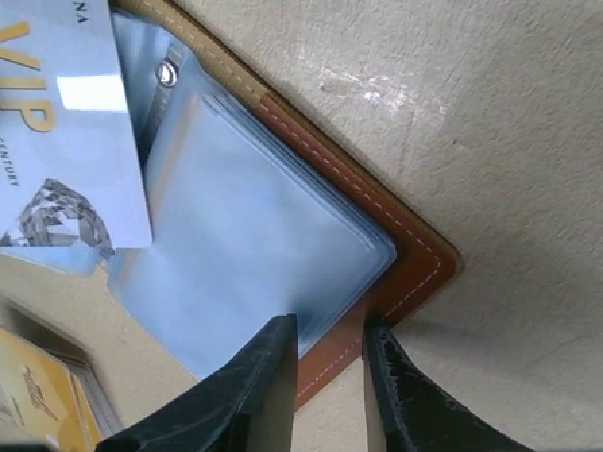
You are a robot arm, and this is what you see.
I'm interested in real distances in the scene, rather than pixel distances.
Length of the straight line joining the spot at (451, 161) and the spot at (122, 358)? The distance is about 17.2 centimeters.
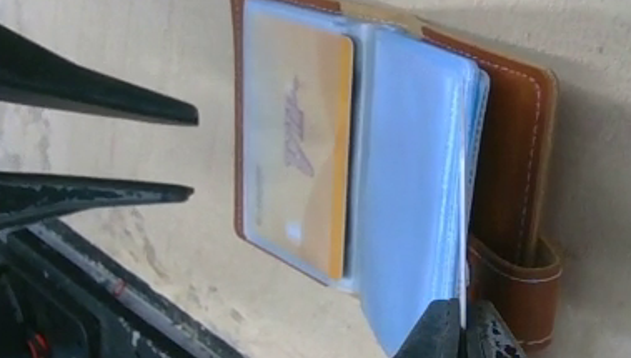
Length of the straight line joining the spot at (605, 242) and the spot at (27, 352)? The distance is about 42.8 centimeters.
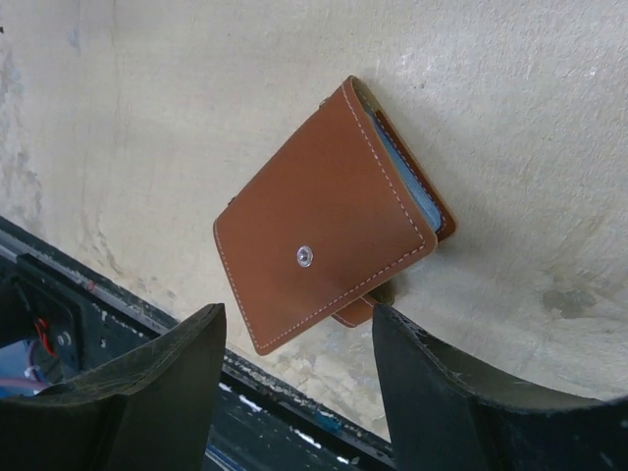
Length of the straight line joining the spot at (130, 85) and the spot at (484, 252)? The distance is about 23.0 centimeters.
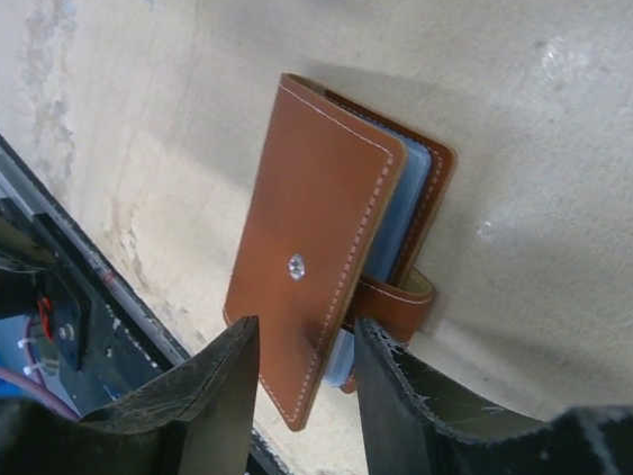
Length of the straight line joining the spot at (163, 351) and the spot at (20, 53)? The distance is about 29.2 centimeters.
